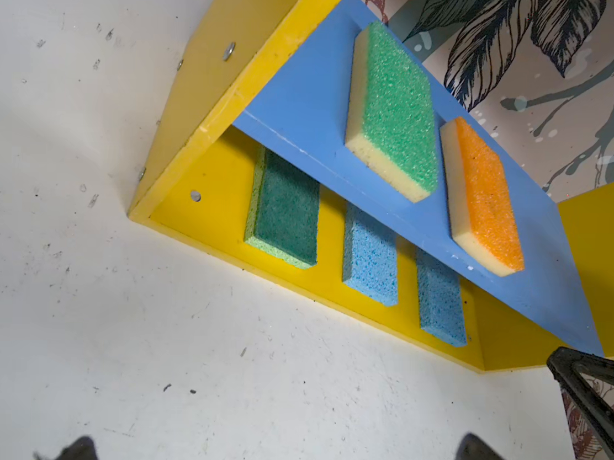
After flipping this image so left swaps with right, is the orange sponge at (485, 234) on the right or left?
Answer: left
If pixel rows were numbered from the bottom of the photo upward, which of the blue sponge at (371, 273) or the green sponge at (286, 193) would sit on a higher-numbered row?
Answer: the green sponge
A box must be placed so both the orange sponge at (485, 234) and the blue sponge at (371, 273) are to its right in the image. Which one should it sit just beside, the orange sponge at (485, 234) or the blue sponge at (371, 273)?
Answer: the blue sponge
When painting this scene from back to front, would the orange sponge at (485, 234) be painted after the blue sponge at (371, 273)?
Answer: yes
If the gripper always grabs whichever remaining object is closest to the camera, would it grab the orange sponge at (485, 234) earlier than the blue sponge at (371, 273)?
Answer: yes
